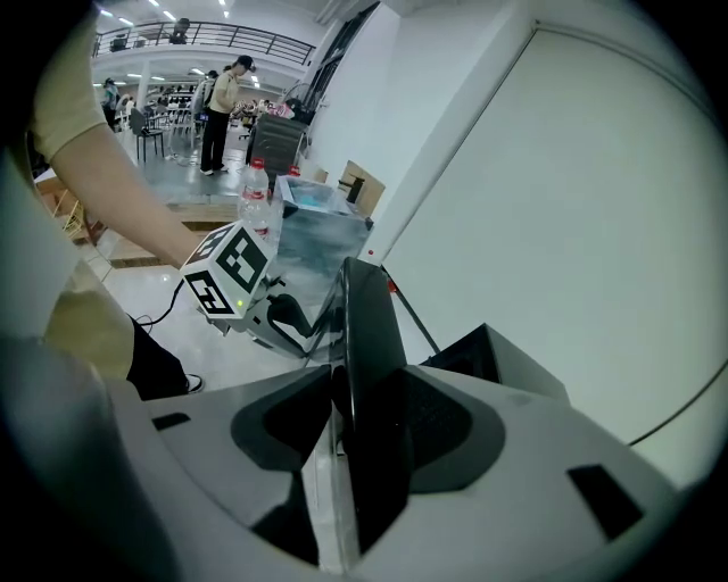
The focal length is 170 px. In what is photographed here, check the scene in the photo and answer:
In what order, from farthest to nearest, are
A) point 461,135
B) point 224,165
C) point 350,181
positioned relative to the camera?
point 224,165 > point 350,181 > point 461,135

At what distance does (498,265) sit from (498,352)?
700mm

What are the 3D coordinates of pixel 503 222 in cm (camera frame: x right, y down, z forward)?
(62.0, -28.0, 63.9)

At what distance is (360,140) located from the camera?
110.8 cm

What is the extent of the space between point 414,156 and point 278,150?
1.577 m

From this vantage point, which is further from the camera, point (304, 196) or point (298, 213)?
point (304, 196)

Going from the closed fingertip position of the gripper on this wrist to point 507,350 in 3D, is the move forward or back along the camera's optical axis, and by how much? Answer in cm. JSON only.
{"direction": "forward", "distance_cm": 7.7}

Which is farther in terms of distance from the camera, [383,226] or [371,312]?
[383,226]

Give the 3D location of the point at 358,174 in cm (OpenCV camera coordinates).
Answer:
(-6.0, -78.8, 111.9)

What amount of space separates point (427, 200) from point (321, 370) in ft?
3.576

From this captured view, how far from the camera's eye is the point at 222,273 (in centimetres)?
13.0

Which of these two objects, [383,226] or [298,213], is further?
[383,226]

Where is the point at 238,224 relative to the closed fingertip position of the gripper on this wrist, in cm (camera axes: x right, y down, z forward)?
(-12.4, -11.3, 3.9)

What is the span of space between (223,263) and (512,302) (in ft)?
3.065

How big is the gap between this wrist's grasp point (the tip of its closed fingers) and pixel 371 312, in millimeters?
38

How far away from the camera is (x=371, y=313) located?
12.3 cm

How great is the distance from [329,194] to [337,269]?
55.0 centimetres

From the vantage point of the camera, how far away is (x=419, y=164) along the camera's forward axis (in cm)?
77.9

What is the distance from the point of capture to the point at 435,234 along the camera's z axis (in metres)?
0.935

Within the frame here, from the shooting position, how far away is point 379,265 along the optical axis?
1307 millimetres

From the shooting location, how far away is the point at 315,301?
4.488 ft

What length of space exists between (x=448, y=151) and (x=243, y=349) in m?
1.682

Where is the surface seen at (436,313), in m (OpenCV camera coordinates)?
(0.405, 0.174, 0.962)

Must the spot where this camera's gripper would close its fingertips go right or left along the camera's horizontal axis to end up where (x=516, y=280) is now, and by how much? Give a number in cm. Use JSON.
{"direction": "right", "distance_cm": 66.3}

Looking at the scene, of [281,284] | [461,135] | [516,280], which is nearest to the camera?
[281,284]

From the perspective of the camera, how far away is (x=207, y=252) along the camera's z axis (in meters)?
0.125

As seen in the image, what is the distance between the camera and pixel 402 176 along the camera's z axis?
0.825 meters
